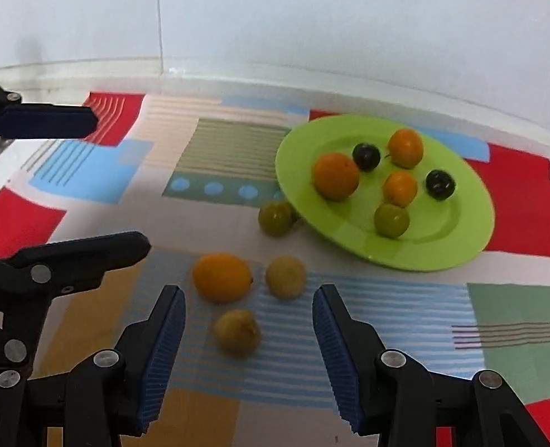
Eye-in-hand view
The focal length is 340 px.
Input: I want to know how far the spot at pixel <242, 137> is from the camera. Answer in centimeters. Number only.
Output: 36.2
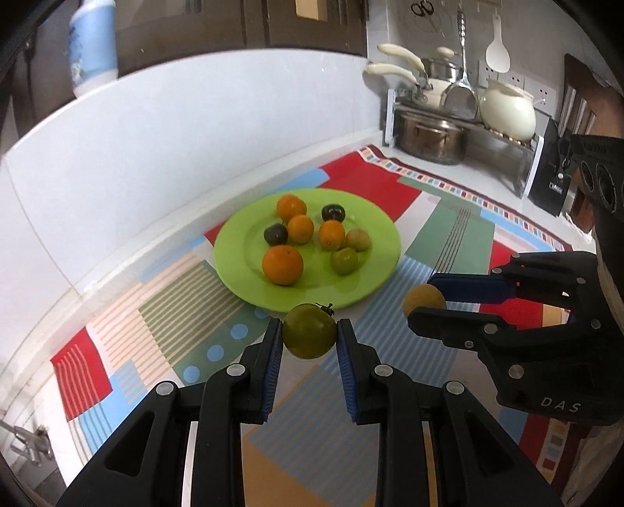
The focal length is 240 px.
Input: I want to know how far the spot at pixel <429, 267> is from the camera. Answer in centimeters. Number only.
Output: 25.6
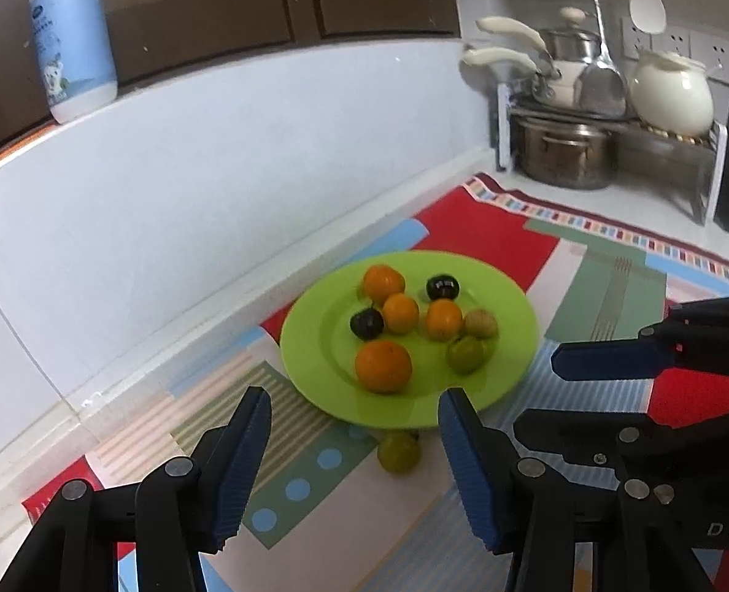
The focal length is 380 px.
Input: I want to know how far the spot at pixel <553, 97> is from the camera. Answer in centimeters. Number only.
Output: 50.3
